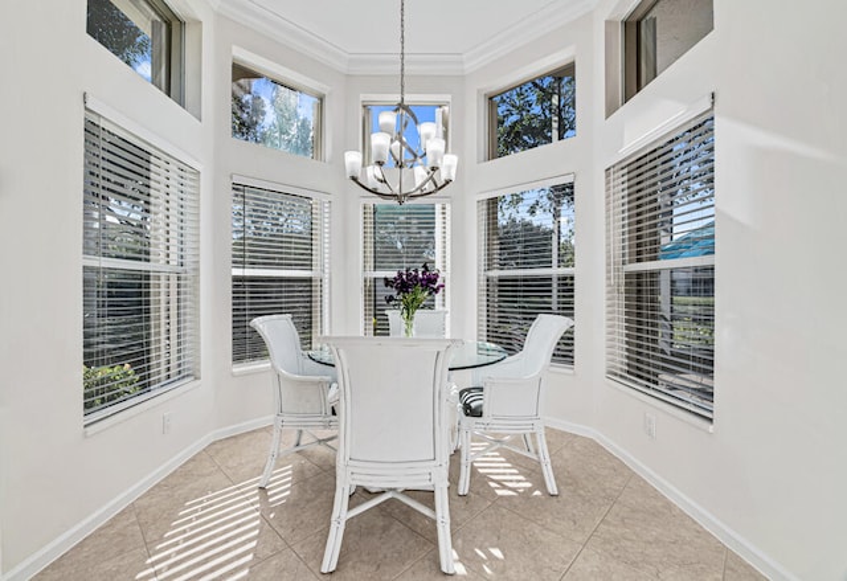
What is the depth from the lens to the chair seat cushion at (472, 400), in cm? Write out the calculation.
Edge pixels: (471, 386), (471, 417)
True size parallel to the image plane: about 18.6 cm
Apparent size = 417 - 386 = 31 px
Focal length: about 390 px
Depth = focal length * true size / apparent size = 390 * 18.6 / 31 = 234.0 cm
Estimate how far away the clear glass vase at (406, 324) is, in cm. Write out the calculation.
Edge pixels: (406, 313), (406, 337)
True size parallel to the image plane: about 16.7 cm
Apparent size = 337 - 313 = 24 px
Depth = focal length * true size / apparent size = 390 * 16.7 / 24 = 271.4 cm
